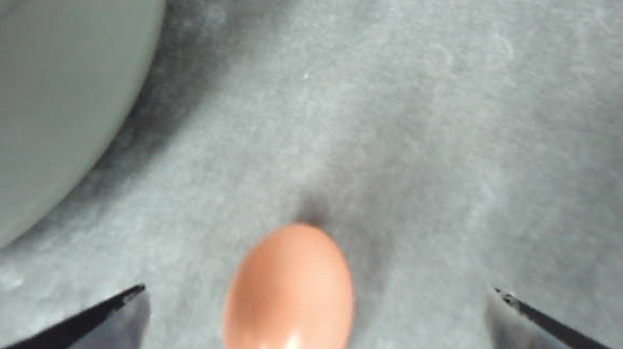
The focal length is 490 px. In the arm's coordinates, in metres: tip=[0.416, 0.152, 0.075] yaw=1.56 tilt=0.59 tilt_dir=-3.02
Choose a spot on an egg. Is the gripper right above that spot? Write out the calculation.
Egg: pixel (289, 313)
Going straight down, the gripper lands at: (332, 300)
Offset right in the picture ≈ -0.013 m
Offset up in the picture ≈ -0.004 m
Picture right, in the arm's axes = (cos(yaw), sin(yaw)) = (cos(1.56), sin(1.56)) = (0.011, 1.000)
Picture up, in the arm's axes = (-sin(yaw), cos(yaw)) = (-1.000, 0.011)
Move = offset right × picture right + offset up × picture up = -0.013 × (0.011, 1.000) + (-0.004) × (-1.000, 0.011) = (0.004, -0.013) m
Goal = tip + move = (0.416, 0.152) + (0.004, -0.013) = (0.420, 0.139) m
Distance to move = √(0.004² + (-0.013)²) = 0.014 m
Lined up (within 0.02 m)? 0.014 < 0.02, so yes
